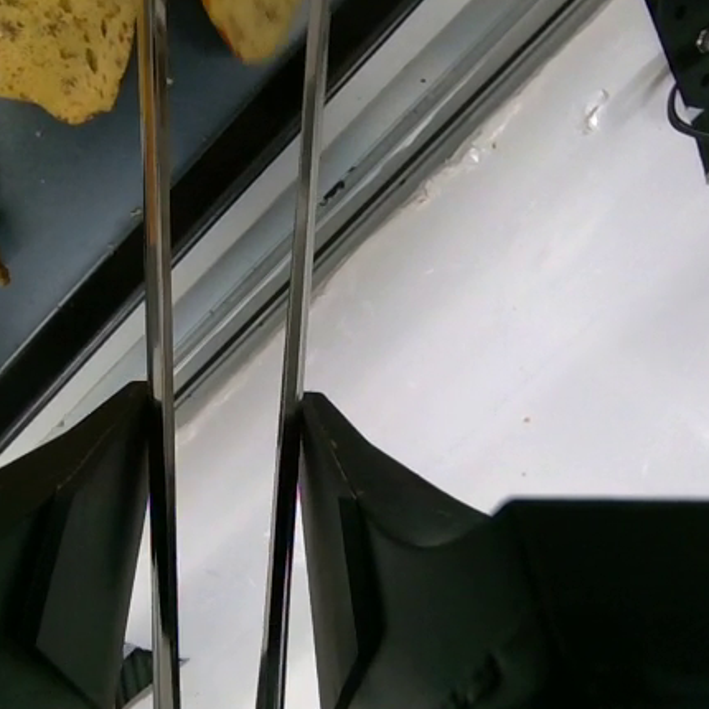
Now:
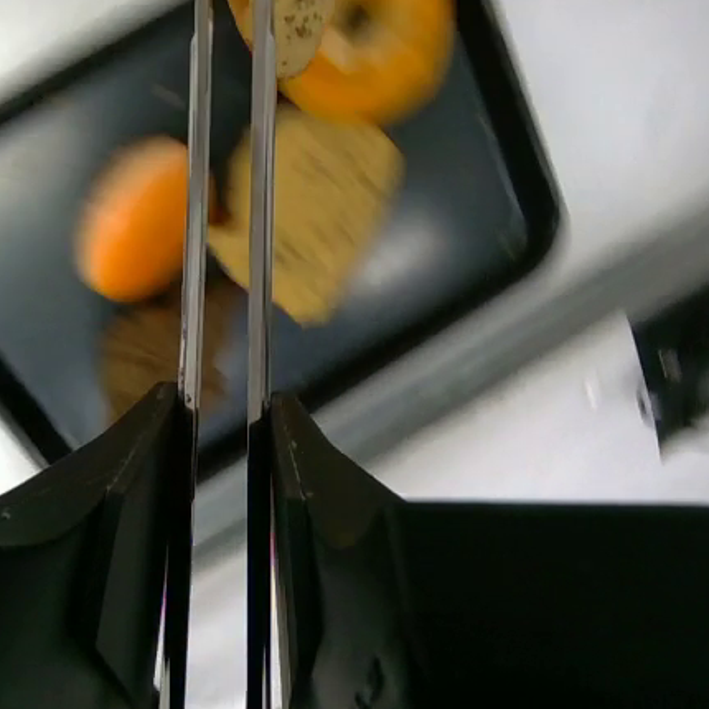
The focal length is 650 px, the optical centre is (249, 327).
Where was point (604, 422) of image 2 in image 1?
[618, 156]
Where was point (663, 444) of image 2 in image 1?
[708, 165]
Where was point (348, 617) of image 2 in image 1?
on the gripper
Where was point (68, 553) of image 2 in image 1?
on the gripper
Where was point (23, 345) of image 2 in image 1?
out of view
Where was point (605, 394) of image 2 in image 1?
[615, 114]
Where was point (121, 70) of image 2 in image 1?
out of view
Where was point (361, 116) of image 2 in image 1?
out of view
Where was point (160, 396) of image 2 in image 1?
on the gripper
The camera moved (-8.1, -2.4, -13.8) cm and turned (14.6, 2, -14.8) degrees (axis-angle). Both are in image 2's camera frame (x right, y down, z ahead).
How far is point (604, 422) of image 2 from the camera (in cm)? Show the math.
Same point in image 1: (618, 156)
Lens distortion: small
With the camera's turn undone = (618, 156) rotated by (-14.6, -2, 14.8) degrees = (593, 418)
Shift in x = 593 − 604 = -11 px
Pixels from centre = 593 − 249 = 344 px
Depth = (focal length × move right − pixels from centre × move ahead) ÷ shift = (650 × (-8.1) − 344 × (-13.8)) ÷ (-11) = (-5265 − (-4747.2)) ÷ (-11) = -517.8 ÷ (-11) = 47.1 cm
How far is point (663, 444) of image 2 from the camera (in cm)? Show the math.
Same point in image 1: (708, 165)
Lens distortion: too large to triangulate
Depth ≈ 49.0 cm
